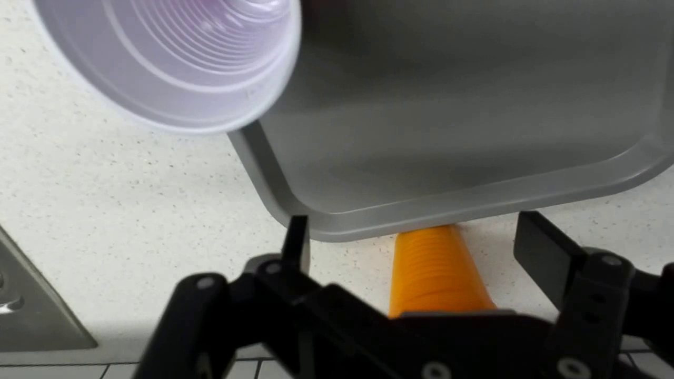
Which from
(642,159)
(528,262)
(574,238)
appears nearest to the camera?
(528,262)

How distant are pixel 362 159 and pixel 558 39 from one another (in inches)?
5.85

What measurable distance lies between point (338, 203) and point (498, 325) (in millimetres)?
234

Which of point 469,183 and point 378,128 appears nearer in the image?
point 378,128

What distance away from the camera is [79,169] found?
1.047 feet

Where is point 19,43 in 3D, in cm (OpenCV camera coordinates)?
(-21.8, -9.6, 26.1)

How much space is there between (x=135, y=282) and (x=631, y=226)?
464mm

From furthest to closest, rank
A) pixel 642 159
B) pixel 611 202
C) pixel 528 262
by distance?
pixel 611 202
pixel 642 159
pixel 528 262

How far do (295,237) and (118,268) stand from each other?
33.2cm

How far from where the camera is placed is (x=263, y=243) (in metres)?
0.35

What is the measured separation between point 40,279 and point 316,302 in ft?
1.46

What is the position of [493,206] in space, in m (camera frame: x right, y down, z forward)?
(0.116, 0.016, 0.292)

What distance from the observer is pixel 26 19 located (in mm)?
252

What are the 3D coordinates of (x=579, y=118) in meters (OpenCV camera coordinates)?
(0.164, -0.046, 0.264)

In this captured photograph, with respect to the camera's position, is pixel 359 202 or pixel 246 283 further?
pixel 359 202

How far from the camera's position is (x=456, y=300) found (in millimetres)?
242

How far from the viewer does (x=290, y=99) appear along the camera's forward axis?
0.27 m

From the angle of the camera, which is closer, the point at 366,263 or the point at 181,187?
the point at 181,187

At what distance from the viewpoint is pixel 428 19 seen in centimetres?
23.3

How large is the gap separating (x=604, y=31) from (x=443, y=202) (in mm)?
150

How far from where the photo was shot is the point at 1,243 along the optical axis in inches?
14.85

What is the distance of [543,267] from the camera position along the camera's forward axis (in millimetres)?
139

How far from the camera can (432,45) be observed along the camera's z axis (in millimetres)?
242
